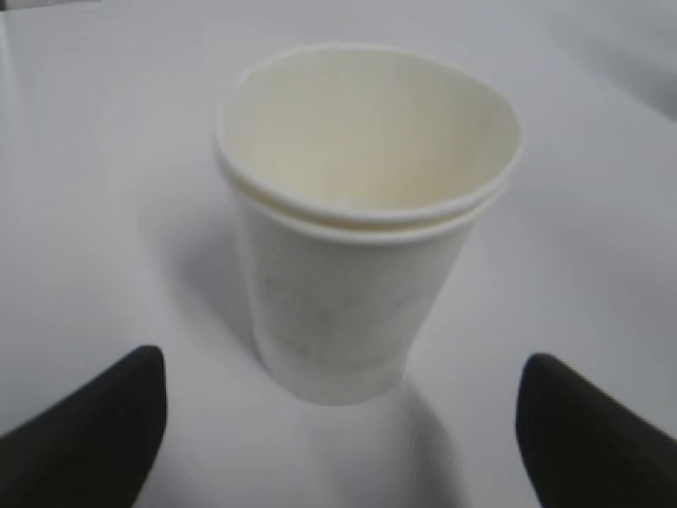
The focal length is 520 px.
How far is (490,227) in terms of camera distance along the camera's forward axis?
0.224 meters

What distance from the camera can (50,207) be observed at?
207 millimetres

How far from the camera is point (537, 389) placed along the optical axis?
10.2cm

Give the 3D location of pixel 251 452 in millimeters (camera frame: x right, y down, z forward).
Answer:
(-24, 59, 144)

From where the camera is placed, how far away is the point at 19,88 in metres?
0.270

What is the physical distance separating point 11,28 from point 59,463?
1.093 ft

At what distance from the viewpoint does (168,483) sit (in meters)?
0.136

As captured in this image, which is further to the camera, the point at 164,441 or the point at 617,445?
the point at 164,441

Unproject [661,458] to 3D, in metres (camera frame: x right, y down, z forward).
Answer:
(0.048, 0.033, 0.078)

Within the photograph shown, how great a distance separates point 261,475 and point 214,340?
0.047 metres

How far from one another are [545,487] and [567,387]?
0.019m

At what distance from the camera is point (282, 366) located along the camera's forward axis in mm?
155

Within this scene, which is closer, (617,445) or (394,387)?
(617,445)

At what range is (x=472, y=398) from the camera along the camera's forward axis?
6.41 inches

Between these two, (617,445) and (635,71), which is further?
(635,71)

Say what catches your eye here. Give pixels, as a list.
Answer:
- cup (361, 222)

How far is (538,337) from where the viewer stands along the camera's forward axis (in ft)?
0.600

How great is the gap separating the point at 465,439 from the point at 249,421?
0.063 metres
